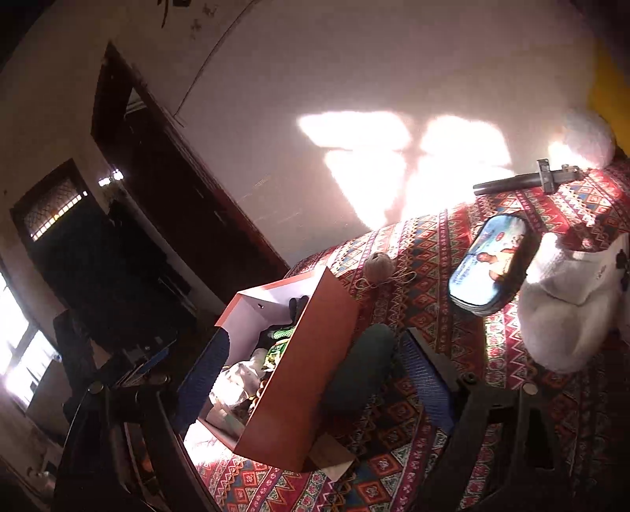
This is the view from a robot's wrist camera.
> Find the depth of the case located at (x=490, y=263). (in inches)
11.3 inches.
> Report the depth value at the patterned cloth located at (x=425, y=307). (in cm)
35.2 centimetres.
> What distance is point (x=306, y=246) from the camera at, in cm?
97.9 centimetres.
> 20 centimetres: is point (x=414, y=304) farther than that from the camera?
Yep.
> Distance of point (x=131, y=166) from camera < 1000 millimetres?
Nope.
